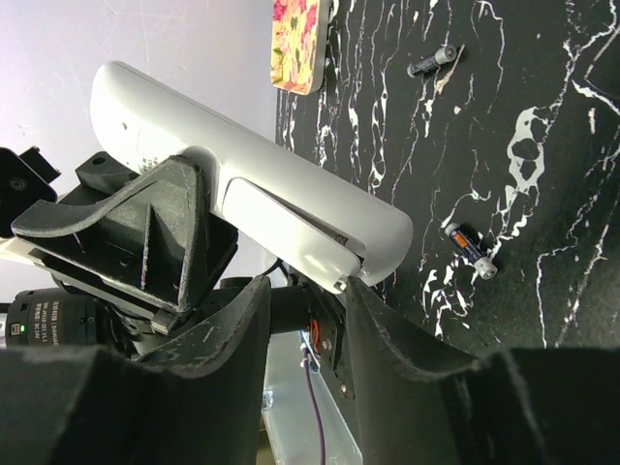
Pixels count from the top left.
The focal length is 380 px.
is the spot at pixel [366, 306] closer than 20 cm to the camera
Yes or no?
yes
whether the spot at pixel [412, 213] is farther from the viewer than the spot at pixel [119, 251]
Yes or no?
yes
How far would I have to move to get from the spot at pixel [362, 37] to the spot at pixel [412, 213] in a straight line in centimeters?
18.4 cm
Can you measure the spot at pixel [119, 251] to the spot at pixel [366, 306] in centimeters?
14.3 cm
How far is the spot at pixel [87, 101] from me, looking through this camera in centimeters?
60.8 cm
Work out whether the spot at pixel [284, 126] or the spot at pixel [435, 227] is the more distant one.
the spot at pixel [284, 126]
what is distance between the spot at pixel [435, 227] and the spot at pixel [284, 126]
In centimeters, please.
42.6 cm
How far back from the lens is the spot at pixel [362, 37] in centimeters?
36.0 cm
